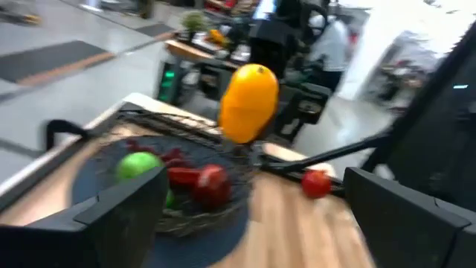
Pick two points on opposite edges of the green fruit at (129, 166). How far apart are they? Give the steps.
Physical span ≈ 7.9 cm
Endpoints: (116, 172), (155, 155)
Apparent span = √((155 - 116)² + (172 - 155)²) = 43 px
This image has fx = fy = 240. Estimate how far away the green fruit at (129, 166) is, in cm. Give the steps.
Depth = focal length × physical span / apparent span = 240 × 7.9 / 43 = 44.1 cm
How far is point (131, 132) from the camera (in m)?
0.635
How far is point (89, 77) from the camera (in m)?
2.480
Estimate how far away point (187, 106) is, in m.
2.447
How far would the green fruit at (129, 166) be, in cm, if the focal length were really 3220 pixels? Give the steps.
Depth = focal length × physical span / apparent span = 3220 × 7.9 / 43 = 591.6 cm
